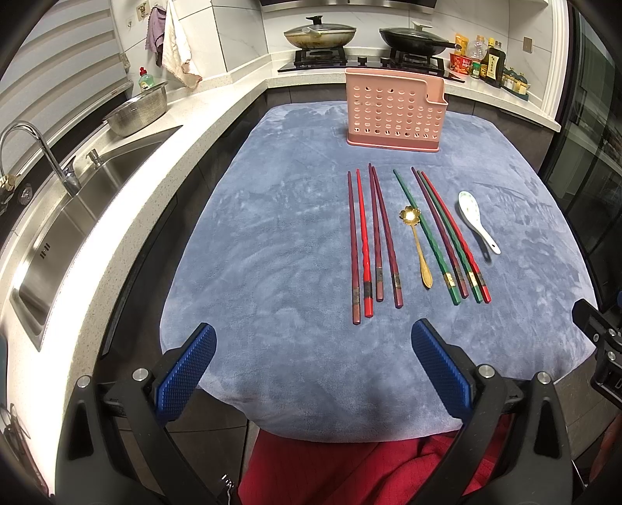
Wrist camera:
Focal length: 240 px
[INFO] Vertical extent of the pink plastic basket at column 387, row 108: 6 in
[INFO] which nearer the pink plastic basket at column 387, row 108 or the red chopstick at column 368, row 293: the red chopstick
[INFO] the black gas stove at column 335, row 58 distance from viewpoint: 32 in
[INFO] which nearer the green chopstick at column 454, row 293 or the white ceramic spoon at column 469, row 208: the green chopstick
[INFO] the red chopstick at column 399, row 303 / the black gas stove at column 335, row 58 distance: 43 in
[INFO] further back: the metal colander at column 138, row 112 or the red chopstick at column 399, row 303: the metal colander
